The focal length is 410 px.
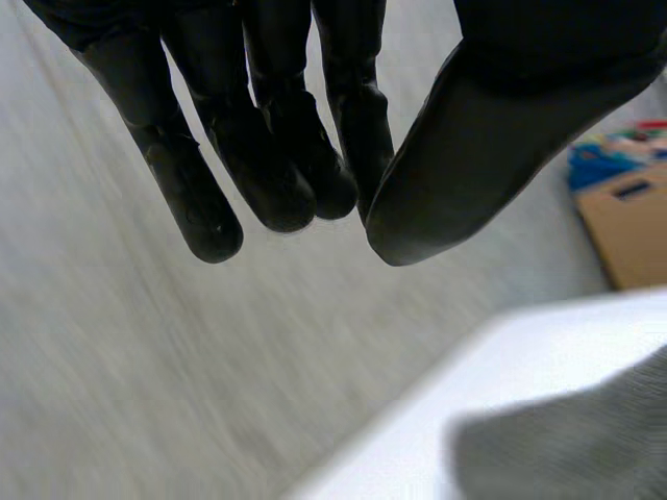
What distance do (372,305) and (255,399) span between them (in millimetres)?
270

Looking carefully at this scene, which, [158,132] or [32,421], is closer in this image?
[158,132]

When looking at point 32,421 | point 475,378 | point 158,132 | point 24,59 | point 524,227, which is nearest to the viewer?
point 158,132

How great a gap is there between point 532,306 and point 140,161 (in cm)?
92.1

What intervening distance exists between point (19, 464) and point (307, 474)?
0.360 metres

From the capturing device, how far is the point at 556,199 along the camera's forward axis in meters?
1.223

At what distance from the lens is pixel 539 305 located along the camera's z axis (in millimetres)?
1034

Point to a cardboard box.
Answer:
[631, 223]

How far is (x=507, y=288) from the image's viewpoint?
0.981m

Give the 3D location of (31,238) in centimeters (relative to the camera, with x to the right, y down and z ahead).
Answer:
(-37.6, -1.9, 50.4)

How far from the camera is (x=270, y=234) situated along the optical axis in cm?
68.2

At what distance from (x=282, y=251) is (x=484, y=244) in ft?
1.747

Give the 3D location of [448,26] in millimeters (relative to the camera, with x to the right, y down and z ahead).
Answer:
(310, -617, 1102)

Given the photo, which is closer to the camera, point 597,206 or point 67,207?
point 67,207

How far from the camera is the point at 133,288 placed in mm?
551

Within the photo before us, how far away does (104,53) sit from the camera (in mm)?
103

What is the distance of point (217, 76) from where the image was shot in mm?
122

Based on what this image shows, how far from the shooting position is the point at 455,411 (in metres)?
0.619
